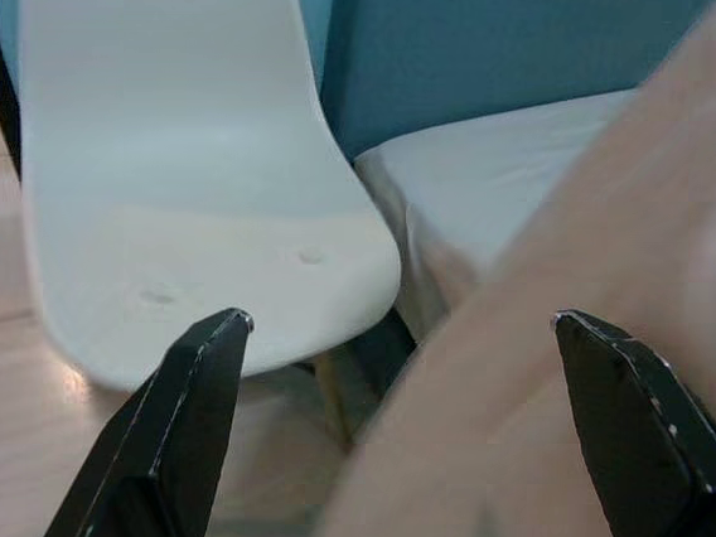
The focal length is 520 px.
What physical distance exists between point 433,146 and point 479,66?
14.5cm

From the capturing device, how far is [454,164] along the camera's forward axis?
32.97 inches

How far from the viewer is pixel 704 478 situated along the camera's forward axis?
0.067 m

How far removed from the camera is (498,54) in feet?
2.609

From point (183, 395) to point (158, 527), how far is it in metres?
0.018

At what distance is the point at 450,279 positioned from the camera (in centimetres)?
68.0

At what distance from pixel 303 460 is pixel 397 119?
596 mm

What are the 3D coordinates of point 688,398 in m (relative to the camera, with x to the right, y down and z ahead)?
(0.051, 0.020, 0.078)

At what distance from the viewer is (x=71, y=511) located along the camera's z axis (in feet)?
0.214

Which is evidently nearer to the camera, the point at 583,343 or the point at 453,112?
the point at 583,343

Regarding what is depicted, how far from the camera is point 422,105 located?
801 millimetres

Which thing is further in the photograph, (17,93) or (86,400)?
(86,400)

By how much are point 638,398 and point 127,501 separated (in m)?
0.075

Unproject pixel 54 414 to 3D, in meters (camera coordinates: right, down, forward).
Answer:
(-0.520, 0.250, 0.899)

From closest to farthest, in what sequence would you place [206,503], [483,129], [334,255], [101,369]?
[206,503], [101,369], [334,255], [483,129]

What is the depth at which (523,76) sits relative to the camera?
2.756 ft

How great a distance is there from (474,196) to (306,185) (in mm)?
262

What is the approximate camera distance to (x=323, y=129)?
79.3 centimetres

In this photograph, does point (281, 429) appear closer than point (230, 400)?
No

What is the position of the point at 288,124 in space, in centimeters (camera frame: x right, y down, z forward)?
(-10.7, -22.2, 79.0)

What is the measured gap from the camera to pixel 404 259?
0.743 m

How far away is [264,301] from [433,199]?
12.24 inches

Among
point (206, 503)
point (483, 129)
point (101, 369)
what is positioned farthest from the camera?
point (483, 129)
